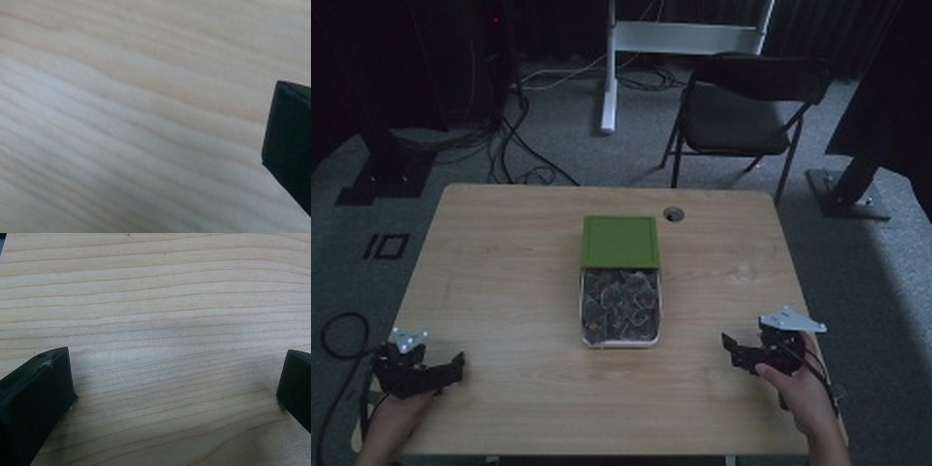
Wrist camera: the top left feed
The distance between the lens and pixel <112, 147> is 160 mm.
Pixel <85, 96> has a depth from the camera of 170 mm.
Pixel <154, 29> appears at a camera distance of 195 mm.
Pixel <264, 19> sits 206 mm from the camera.
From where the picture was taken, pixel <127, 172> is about 155 mm away.
